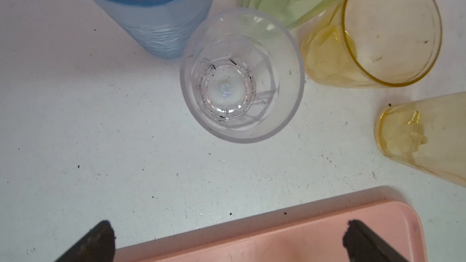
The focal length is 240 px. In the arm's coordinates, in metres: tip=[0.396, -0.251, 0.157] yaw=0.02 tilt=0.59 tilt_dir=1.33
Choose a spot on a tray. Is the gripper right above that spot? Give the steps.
Tray: at (219, 260)
Spot straight below the gripper: (202, 171)
Gap right in the image: about 0.017 m
Gap up in the image: about -0.079 m
Image right, in the arm's axes = (cos(yaw), sin(yaw)) = (cos(0.02), sin(0.02)) = (1.000, 0.020)
Image up, in the arm's axes = (-sin(yaw), cos(yaw)) = (-0.020, 1.000)
Move = gap right * image right + gap up * image up = 0.017 * (1.000, 0.020) + (-0.079) * (-0.020, 1.000) = (0.019, -0.079) m
Target = tip + move = (0.396, -0.251) + (0.019, -0.079) = (0.415, -0.330) m
Length of the move = sqrt(0.019^2 + (-0.079)^2) = 0.081 m
Lined up (within 0.02 m)? 0.081 >= 0.02, so no
